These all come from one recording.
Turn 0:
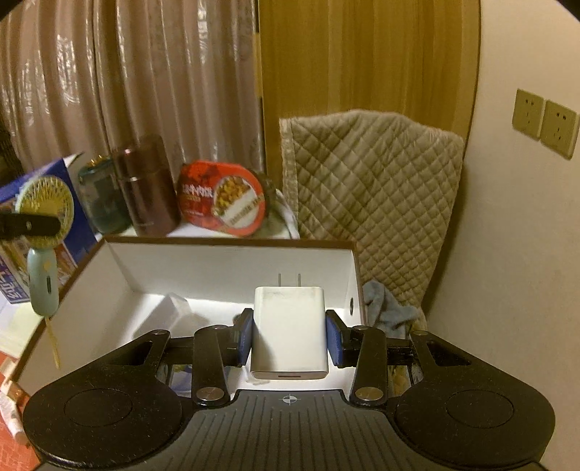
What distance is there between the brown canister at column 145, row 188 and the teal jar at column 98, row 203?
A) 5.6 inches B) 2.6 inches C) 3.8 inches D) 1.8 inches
A)
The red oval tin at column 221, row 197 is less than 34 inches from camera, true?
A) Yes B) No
A)
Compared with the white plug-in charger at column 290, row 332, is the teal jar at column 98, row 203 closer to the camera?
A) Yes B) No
B)
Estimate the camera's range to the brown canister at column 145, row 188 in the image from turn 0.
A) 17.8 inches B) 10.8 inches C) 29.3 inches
A)
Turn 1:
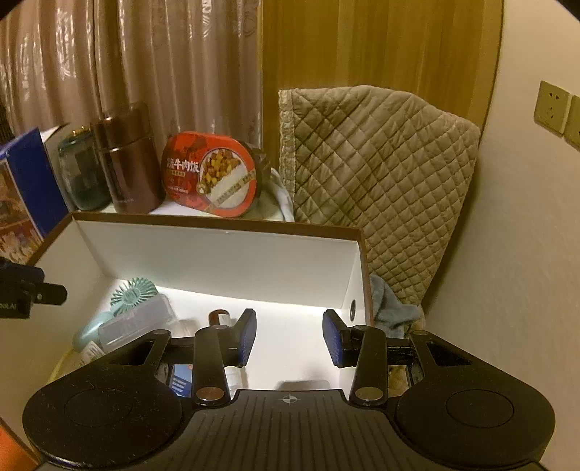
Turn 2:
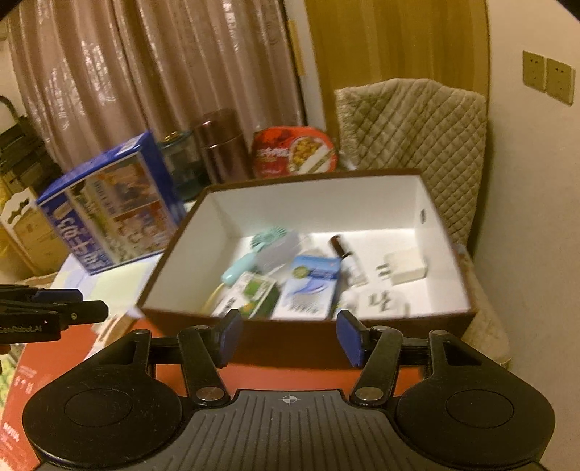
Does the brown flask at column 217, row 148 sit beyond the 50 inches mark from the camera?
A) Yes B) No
B)
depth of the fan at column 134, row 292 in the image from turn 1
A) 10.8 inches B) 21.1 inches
A)
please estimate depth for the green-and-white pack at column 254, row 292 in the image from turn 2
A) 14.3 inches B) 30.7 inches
A)
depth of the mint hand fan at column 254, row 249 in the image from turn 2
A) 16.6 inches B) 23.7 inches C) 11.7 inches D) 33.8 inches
A)
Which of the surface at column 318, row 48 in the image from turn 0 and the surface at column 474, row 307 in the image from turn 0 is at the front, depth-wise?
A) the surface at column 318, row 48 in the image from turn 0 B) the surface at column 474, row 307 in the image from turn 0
A)
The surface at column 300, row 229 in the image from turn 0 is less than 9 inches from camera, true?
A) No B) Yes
A)
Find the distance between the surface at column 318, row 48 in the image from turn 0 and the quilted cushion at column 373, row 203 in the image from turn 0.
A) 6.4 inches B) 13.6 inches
B)
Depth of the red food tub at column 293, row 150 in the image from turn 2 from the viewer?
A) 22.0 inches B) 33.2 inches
A)
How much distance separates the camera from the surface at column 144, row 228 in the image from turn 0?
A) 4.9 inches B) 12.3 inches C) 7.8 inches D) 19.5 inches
D)
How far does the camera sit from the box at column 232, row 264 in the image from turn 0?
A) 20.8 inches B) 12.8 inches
B)
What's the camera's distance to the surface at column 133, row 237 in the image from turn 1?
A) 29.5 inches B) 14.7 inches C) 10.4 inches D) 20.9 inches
C)
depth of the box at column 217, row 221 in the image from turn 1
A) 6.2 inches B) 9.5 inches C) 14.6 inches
B)
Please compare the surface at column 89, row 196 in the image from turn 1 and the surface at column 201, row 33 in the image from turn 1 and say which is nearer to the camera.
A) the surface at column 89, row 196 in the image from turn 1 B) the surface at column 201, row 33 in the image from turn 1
A)
